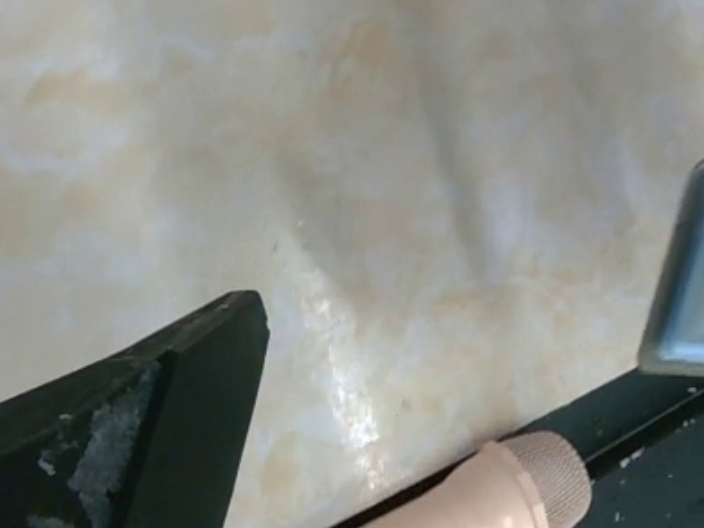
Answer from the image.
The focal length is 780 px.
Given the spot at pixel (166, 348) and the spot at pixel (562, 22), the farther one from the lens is the spot at pixel (562, 22).
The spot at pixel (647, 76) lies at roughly 38 cm from the camera.
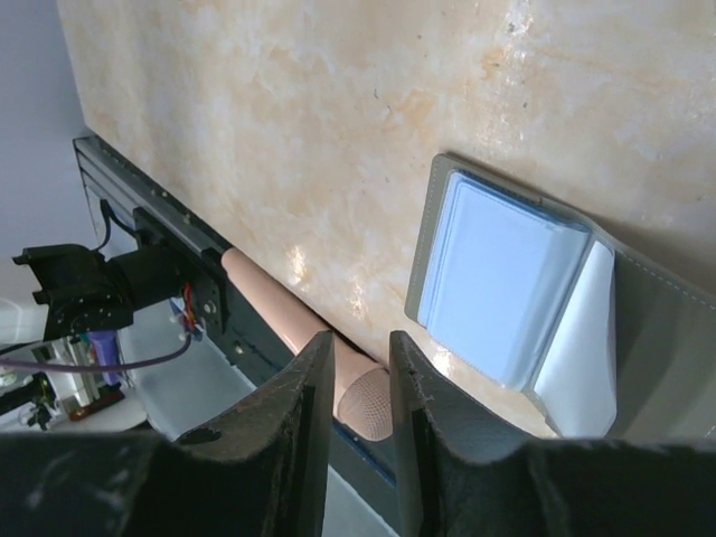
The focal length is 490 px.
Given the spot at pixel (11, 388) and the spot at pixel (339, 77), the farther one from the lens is the spot at pixel (11, 388).
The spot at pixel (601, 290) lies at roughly 19 cm from the camera.
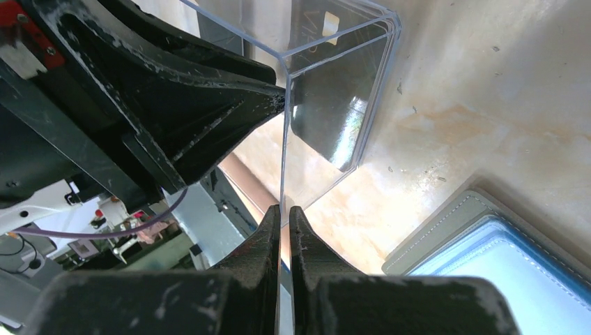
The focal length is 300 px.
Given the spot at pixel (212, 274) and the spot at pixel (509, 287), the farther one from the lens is the spot at pixel (509, 287).
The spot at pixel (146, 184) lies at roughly 14 cm from the camera.
